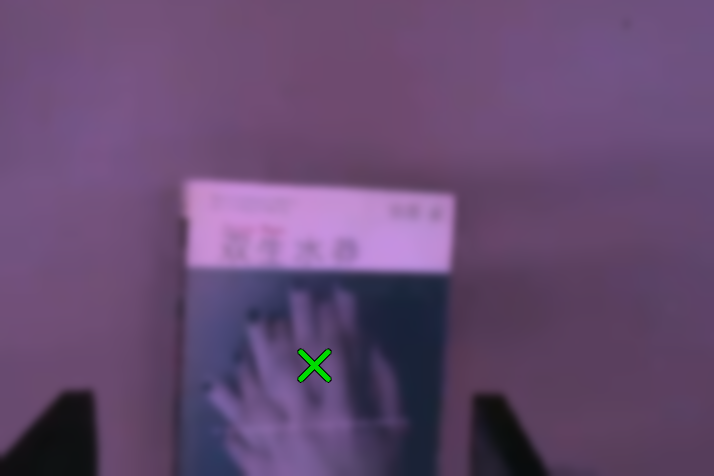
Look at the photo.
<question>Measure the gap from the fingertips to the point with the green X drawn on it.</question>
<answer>235 mm.</answer>
